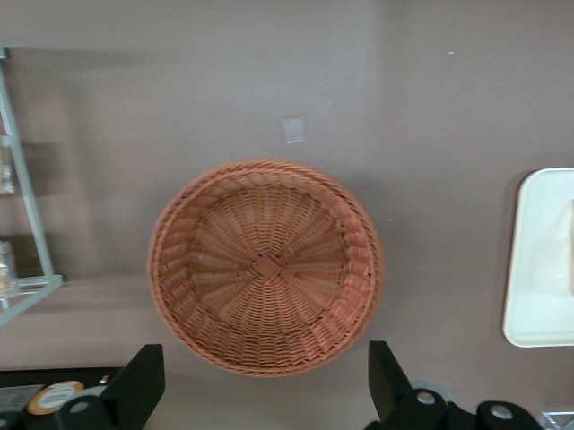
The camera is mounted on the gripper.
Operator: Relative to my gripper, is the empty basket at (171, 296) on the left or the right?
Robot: Left, I think.
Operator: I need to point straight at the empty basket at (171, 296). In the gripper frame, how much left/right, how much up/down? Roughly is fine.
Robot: Move 14cm to the left and 10cm down.
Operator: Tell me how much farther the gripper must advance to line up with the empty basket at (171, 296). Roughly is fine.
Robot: Roughly 29cm.
